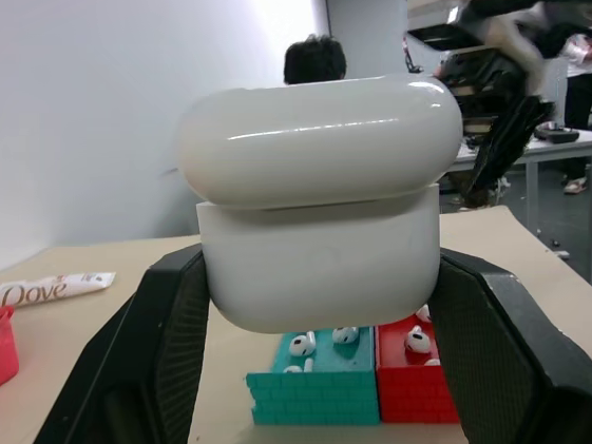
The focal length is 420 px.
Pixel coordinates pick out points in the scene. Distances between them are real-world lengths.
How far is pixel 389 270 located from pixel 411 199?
15mm

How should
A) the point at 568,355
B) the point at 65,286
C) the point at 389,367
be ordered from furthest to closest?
1. the point at 65,286
2. the point at 389,367
3. the point at 568,355

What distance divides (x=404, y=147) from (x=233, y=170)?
0.101 feet

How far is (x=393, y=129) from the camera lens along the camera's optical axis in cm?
7.4

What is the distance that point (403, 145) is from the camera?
0.074 metres

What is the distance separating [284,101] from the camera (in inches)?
3.00

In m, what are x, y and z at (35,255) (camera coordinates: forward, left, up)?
(0.815, 0.528, -0.068)

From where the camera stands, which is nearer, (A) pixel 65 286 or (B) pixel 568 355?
(B) pixel 568 355

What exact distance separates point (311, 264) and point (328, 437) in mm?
208

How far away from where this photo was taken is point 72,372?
0.061m

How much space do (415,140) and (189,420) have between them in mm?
64

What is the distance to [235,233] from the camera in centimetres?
8.4

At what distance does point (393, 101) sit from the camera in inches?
2.94

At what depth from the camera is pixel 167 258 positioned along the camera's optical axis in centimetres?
8.9

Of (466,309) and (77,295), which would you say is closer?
(466,309)

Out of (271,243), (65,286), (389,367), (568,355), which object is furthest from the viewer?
(65,286)

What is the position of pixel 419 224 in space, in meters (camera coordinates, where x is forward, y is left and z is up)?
(0.084, -0.025, 0.000)

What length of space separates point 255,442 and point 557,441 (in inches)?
9.08

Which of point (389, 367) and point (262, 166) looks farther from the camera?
point (389, 367)

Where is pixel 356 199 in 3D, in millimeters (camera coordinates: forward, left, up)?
(80, -11, 4)

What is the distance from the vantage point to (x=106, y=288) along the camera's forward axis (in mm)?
578

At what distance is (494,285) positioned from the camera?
0.073 metres

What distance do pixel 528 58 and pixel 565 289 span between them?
0.862 ft
